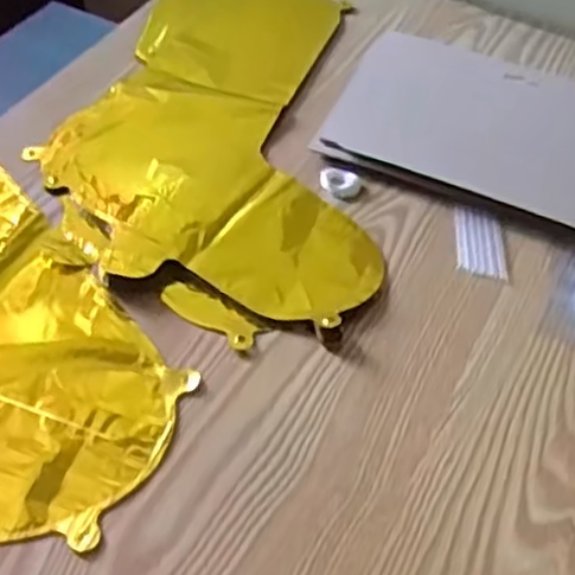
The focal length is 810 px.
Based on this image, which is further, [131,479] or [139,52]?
[139,52]

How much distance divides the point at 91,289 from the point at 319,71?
30.3 cm

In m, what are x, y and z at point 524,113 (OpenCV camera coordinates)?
(0.197, -0.146, 0.684)

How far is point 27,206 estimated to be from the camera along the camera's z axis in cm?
57.3

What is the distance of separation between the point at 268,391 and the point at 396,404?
0.075 meters

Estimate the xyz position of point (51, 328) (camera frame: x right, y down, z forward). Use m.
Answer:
(-0.146, 0.026, 0.495)

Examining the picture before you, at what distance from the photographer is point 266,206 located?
581 millimetres

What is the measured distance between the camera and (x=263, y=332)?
0.510 meters

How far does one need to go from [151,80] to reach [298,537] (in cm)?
41.6

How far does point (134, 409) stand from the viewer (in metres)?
0.464

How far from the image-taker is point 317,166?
24.36 inches

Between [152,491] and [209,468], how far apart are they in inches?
1.30

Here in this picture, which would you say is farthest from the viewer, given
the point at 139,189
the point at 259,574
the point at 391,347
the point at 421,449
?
the point at 139,189

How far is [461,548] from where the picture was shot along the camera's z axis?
42.6cm

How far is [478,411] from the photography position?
0.484 metres

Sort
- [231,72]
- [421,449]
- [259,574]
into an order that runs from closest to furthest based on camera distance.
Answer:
[259,574], [421,449], [231,72]

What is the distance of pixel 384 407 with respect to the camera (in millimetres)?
481

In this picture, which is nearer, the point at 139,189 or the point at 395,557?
the point at 395,557

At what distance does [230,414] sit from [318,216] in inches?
6.85

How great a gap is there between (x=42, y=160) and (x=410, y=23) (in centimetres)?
37.0

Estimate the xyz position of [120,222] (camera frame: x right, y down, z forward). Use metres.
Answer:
(-0.115, -0.045, 0.553)

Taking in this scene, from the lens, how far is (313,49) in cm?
72.3
